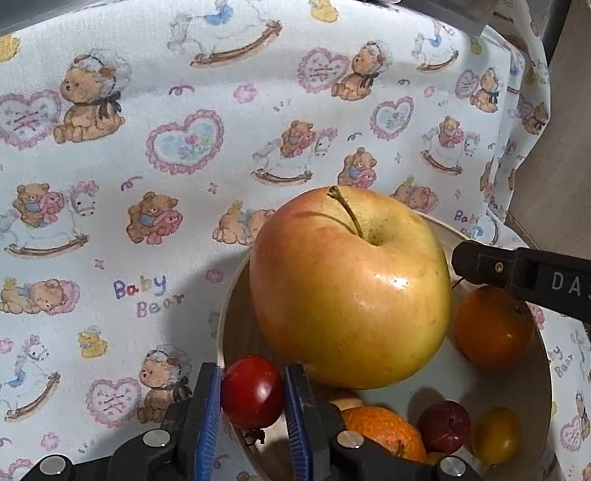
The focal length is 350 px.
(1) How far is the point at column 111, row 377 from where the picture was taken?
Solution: 0.141 meters.
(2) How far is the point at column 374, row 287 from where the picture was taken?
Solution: 0.110 meters.
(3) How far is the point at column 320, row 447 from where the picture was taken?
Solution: 0.073 meters.
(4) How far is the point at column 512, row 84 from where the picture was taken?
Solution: 0.235 meters.
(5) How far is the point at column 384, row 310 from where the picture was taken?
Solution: 0.108 meters.
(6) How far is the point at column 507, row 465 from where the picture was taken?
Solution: 0.128 meters.
